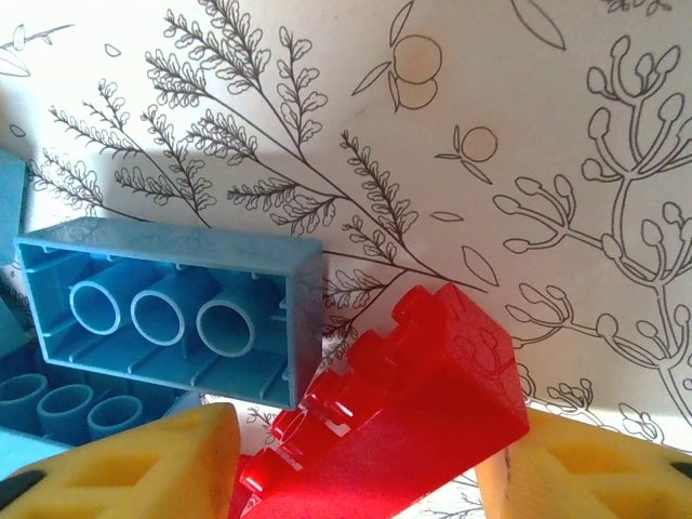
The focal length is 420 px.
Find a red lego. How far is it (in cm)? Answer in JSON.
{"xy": [428, 400], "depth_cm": 6.9}
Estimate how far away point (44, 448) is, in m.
0.099
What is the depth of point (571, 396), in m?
0.097
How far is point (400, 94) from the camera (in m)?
0.084
